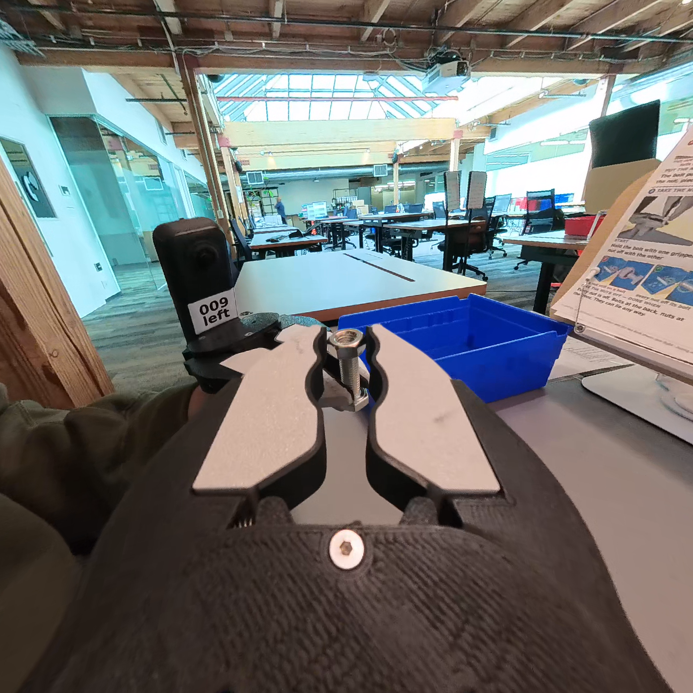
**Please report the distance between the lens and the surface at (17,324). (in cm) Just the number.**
54.7

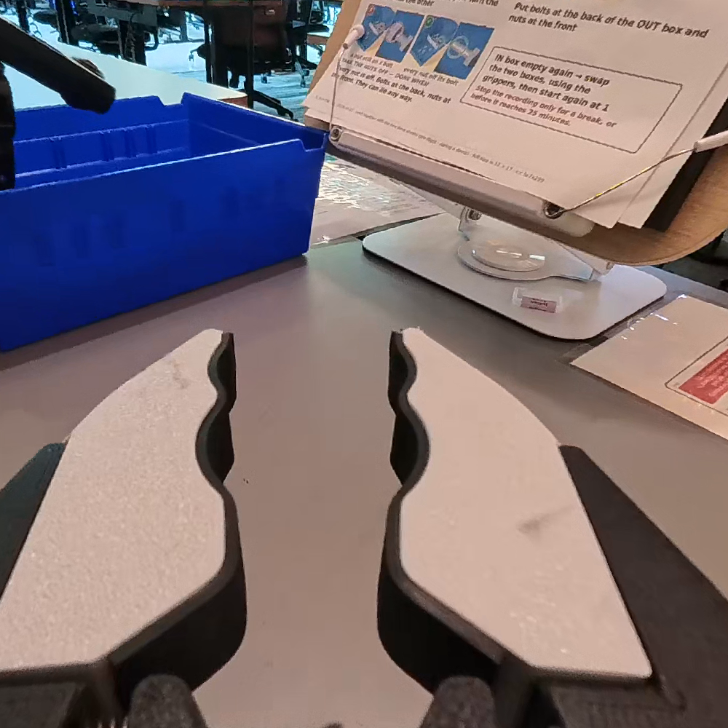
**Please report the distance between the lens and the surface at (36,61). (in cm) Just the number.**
37.9

